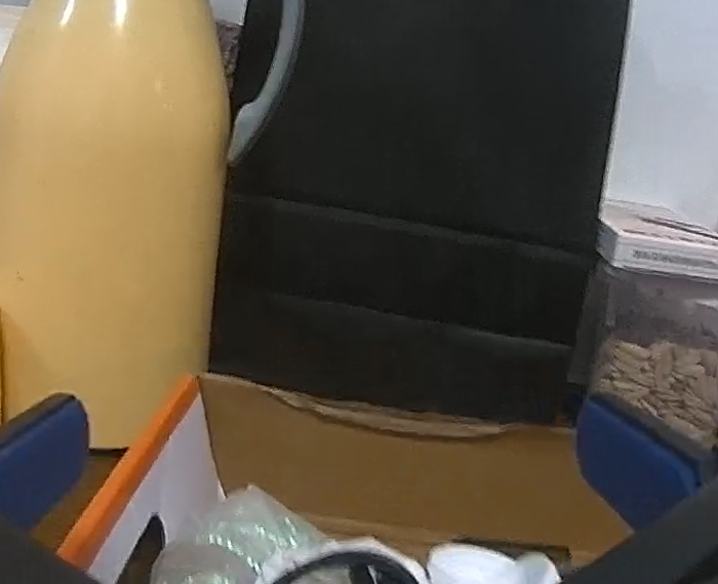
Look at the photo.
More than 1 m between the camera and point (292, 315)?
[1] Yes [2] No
2

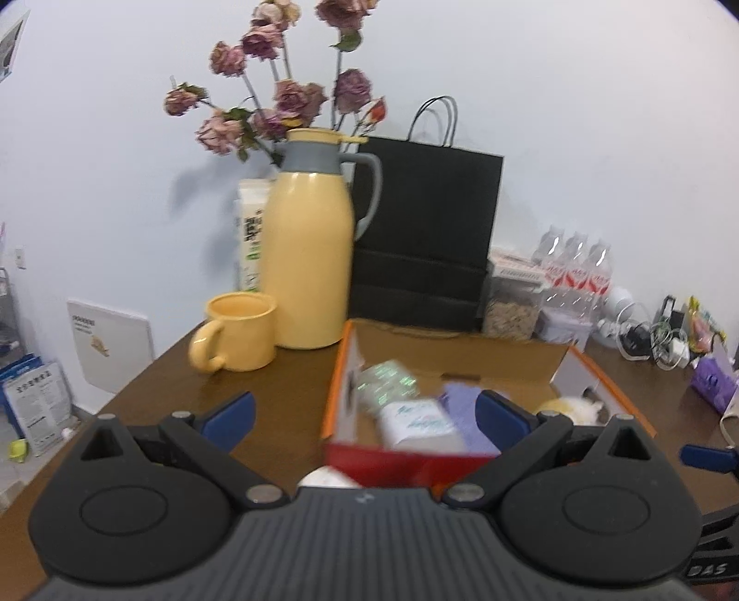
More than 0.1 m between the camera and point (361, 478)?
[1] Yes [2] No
1

